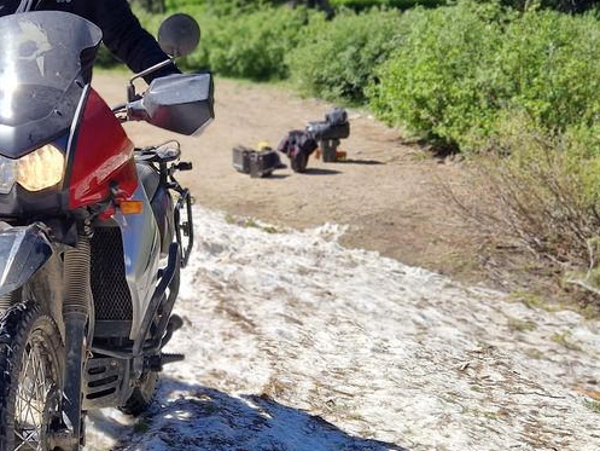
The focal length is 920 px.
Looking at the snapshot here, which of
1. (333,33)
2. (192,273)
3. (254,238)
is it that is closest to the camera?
(192,273)

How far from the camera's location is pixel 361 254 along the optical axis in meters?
7.94

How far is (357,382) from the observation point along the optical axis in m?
4.95

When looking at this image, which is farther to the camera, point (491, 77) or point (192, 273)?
point (491, 77)

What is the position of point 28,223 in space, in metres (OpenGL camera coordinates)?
(-0.76, 0.01, -2.49)

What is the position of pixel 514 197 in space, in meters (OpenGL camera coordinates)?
(1.76, 0.23, -8.27)

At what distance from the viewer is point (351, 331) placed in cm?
566

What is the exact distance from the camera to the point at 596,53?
38.9 feet

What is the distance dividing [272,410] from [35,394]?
6.27 feet

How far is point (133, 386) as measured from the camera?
10.6ft

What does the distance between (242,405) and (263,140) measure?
9.31 meters

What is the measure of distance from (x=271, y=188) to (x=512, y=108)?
9.71 feet

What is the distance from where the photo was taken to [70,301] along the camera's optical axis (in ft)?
8.91

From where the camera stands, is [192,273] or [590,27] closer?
[192,273]

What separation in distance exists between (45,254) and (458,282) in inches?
219

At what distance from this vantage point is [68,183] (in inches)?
97.5

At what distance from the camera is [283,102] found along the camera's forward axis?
57.6 feet

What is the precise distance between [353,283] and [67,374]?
4.22 meters

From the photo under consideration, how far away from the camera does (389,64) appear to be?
13807 mm

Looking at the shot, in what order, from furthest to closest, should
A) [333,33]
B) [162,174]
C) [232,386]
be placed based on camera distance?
1. [333,33]
2. [232,386]
3. [162,174]

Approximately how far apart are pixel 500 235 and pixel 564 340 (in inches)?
73.7

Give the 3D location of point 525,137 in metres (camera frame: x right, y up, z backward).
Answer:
(1.91, 0.76, -8.53)

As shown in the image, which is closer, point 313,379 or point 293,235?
point 313,379
